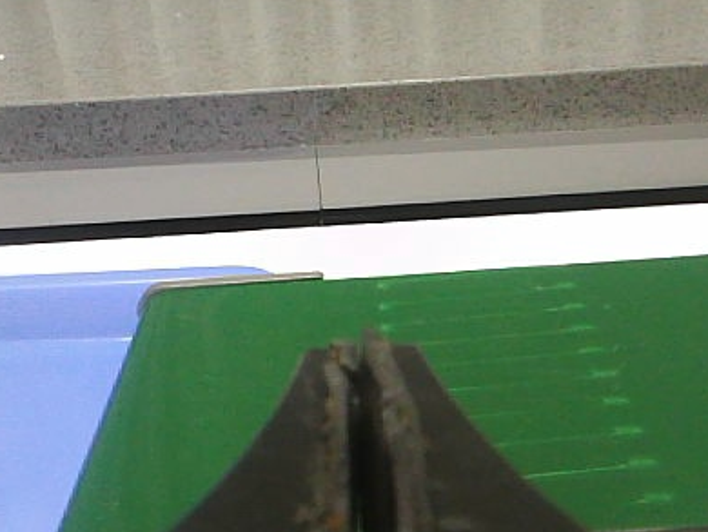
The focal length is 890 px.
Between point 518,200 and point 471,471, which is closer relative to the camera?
point 471,471

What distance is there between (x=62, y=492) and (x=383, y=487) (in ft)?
1.054

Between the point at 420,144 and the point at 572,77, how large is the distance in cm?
10.1

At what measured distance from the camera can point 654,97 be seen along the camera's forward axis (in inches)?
21.23

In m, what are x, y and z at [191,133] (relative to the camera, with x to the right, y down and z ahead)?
(-0.102, -0.083, 0.552)

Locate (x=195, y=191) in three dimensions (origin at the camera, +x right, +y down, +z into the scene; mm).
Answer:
(-104, -49, 581)

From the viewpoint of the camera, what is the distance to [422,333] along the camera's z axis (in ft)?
1.127

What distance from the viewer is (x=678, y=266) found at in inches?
14.68

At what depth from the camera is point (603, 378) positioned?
0.312 m

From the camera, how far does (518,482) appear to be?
0.084 meters

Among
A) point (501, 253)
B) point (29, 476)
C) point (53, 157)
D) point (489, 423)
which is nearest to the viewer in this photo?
point (489, 423)

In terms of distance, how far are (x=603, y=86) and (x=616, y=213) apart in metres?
0.079

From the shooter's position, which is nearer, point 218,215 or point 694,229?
point 694,229

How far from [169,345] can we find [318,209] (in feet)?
0.846

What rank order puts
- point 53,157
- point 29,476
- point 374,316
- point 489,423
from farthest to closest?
point 53,157, point 29,476, point 374,316, point 489,423

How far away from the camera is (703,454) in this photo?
27.6 cm

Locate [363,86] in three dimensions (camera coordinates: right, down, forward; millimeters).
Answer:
(6, -109, 535)

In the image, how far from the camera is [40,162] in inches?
22.17

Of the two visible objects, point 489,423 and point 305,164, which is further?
point 305,164

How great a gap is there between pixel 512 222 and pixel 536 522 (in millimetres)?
490

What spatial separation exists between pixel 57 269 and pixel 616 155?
35.8 centimetres

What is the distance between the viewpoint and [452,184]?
0.577 m

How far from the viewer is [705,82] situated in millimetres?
534
